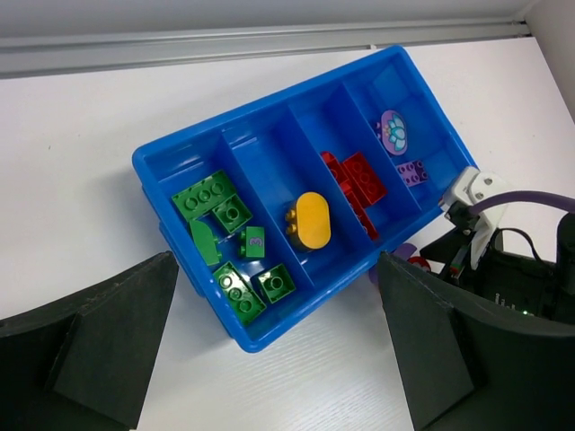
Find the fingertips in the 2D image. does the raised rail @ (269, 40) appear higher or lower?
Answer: Higher.
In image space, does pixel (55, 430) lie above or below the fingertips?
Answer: Below.
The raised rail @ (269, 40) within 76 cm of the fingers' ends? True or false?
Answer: True.
